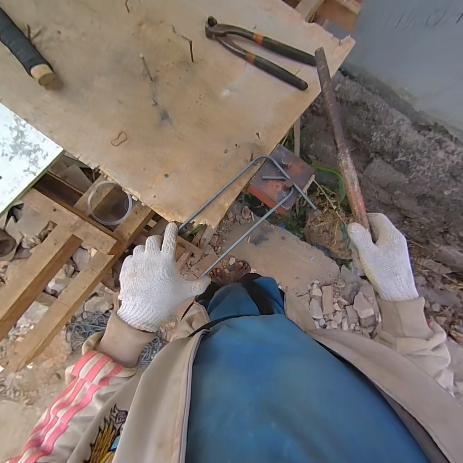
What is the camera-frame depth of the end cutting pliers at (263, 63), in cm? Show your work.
Edges: (205, 23), (315, 66)
Physical span parallel to the image plane ≈ 23.0 cm
Span in the image = √((315 − 205)² + (66 − 23)²) = 118 px
Focal length ≈ 210 px
Depth = focal length × physical span ÷ span in the image = 210 × 23.0 ÷ 118 = 40.9 cm
